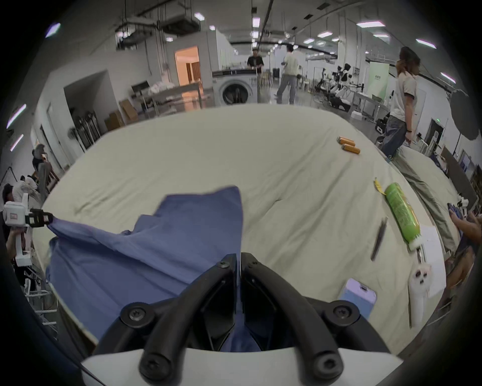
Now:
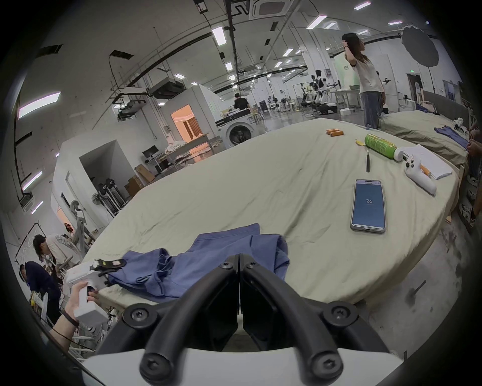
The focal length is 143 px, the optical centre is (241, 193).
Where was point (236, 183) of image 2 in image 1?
[177, 178]
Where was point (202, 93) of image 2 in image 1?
[215, 40]
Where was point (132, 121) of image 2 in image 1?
[131, 52]
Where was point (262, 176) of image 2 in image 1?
[215, 183]
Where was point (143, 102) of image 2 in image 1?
[149, 34]
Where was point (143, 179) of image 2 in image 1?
[125, 115]
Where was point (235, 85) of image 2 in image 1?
[255, 43]
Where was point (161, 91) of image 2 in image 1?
[172, 27]
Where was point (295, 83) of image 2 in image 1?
[317, 65]
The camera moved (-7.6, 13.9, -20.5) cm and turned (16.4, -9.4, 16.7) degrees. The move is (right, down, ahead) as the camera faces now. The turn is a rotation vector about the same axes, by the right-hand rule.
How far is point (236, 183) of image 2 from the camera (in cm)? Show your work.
In image 1: (177, 178)
Lens distortion: small
With the camera's turn undone = (177, 178) rotated by (-16.4, 9.4, -16.7) degrees = (206, 234)
Disparity in y = 234 - 183 = 51 px
Pixels from centre = 234 - 193 = 41 px
Depth = (focal length * move down - pixels from centre * move ahead) / disparity = (143 * 13.9 - 41 * (-20.5)) / 51 = (1987.7 - (-840.5)) / 51 = 2828.2 / 51 = 55.5 cm
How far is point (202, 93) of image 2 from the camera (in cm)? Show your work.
In image 1: (215, 40)
Lens distortion: too large to triangulate
Estimated depth: about 565.4 cm
